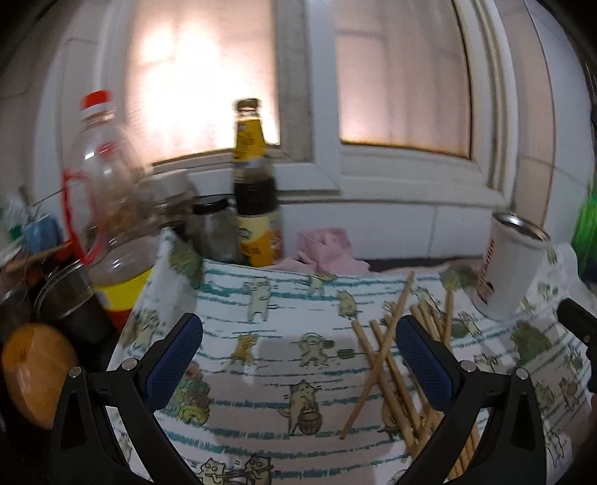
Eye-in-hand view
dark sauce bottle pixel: (x=256, y=186)
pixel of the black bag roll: No black bag roll visible.
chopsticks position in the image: (x=399, y=380)
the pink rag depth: 30.5 centimetres.
